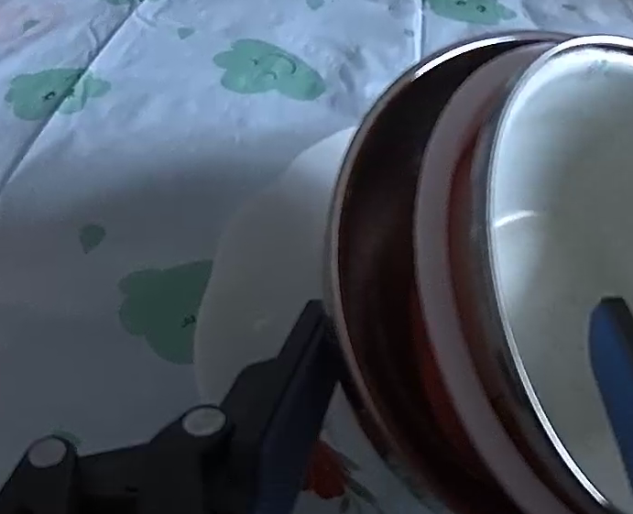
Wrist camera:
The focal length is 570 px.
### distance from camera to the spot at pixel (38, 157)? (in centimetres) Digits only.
24

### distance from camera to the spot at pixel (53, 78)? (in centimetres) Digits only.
28

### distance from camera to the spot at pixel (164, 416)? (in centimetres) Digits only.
17

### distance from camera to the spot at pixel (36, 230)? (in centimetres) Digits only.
21

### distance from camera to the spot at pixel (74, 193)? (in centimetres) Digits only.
23

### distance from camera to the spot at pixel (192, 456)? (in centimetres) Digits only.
8

